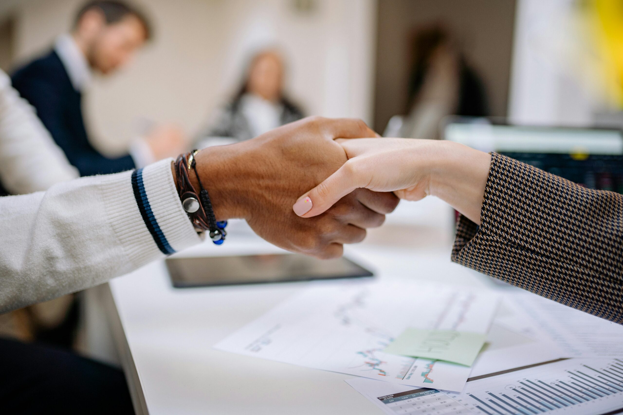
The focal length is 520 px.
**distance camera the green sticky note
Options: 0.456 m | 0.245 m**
0.456 m

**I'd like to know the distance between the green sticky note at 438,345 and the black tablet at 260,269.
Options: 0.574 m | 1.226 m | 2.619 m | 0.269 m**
0.269 m

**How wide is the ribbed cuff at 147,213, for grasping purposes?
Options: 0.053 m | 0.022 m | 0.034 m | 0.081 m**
0.081 m

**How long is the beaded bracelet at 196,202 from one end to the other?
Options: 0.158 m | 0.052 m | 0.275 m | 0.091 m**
0.091 m

